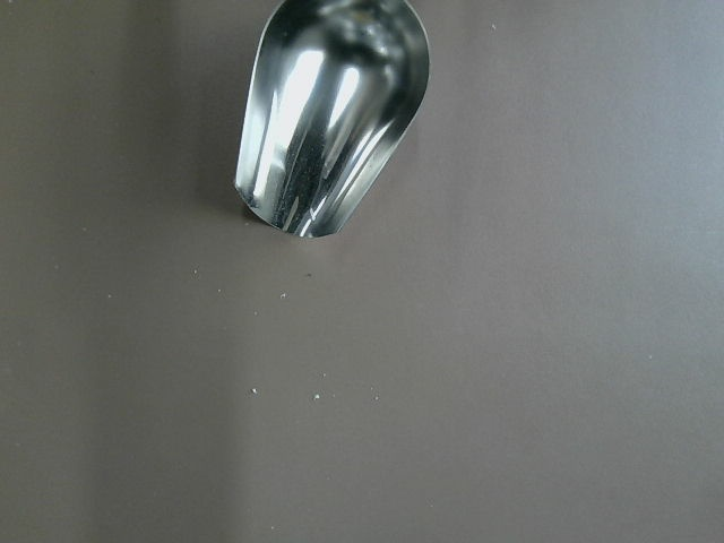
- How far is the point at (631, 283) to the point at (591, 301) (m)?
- Close to 0.030 m.
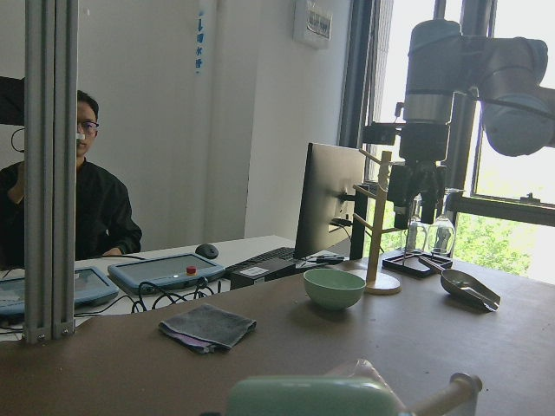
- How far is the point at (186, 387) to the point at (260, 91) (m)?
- Close to 2.163 m.
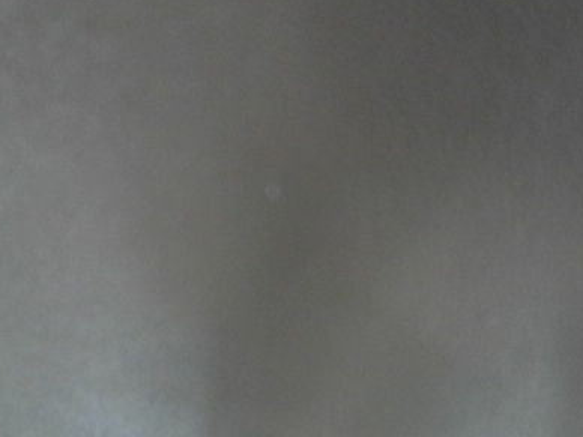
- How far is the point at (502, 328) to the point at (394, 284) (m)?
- Close to 0.015 m.
